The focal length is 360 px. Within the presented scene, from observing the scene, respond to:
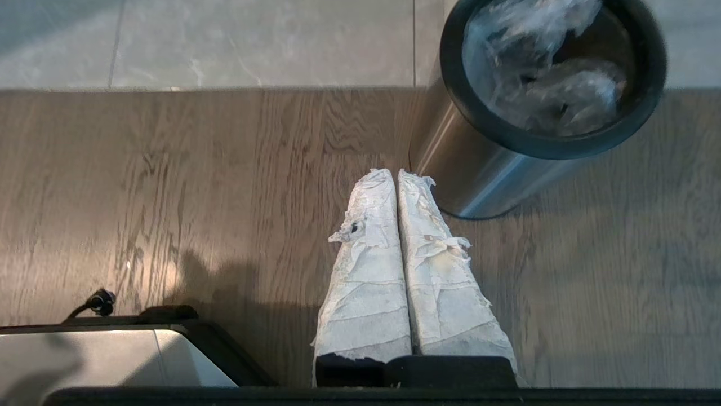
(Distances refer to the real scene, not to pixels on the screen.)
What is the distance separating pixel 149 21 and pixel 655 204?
106.0cm

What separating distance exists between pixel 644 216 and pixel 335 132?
1.917ft

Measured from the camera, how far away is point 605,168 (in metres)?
0.665

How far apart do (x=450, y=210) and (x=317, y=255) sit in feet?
0.809

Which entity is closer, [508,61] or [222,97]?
[508,61]

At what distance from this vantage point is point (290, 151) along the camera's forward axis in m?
0.688

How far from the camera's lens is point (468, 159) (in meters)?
0.410

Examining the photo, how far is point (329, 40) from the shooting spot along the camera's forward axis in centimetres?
72.7

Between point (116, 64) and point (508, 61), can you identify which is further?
point (116, 64)

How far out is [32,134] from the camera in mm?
720

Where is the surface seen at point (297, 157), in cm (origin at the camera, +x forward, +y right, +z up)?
(68.5, -12.0, 9.0)

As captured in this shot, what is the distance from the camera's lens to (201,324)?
1.421ft

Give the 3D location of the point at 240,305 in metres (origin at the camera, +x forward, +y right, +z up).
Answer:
(0.642, -0.214, -0.179)

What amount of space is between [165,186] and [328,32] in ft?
1.434

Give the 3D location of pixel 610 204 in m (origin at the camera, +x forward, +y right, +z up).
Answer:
(0.653, 0.451, 0.000)

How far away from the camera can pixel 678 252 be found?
2.103 ft

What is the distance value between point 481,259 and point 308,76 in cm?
47.5

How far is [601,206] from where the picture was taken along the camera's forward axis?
2.141ft

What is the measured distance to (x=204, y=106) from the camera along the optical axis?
0.713 meters

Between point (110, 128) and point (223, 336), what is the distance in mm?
525

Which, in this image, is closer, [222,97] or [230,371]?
[230,371]
